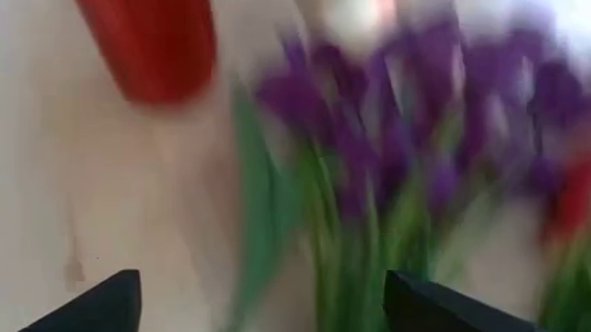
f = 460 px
Lining my fingers up with the ribbed red vase takes a sideways move of 4.2 cm to the left.
In image space, the end effector points at the ribbed red vase after moving up.
